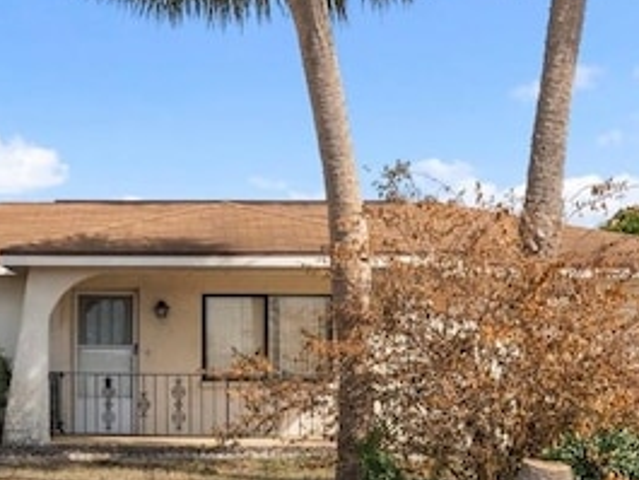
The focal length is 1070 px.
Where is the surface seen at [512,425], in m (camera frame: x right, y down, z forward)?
(1.58, 1.55, 9.18)

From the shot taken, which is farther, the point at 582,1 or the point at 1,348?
the point at 1,348

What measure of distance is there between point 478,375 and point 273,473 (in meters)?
4.64

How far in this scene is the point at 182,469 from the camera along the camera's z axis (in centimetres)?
1310

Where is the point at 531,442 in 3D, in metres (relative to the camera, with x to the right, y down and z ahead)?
(1.76, 1.71, 9.29)

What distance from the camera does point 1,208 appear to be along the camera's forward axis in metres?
20.2

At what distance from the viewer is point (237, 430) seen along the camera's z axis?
959cm

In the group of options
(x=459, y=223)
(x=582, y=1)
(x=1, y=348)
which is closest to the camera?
(x=459, y=223)

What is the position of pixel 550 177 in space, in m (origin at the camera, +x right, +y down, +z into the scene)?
(2.21, -0.59, 11.00)

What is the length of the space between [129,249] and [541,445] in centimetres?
717

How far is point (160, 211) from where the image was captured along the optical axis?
62.2ft

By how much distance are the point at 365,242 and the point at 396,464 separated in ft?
6.97

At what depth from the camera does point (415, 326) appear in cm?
911

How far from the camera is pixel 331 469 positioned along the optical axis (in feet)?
43.7

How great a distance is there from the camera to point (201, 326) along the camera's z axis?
55.2 ft

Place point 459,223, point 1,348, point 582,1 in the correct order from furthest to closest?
point 1,348
point 582,1
point 459,223

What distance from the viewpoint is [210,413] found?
55.4 ft

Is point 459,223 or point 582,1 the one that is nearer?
point 459,223

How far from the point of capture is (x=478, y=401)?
29.4 feet

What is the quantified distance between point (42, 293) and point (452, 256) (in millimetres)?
7538

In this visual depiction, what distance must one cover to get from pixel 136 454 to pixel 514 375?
689 cm

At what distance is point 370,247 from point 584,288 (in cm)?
216
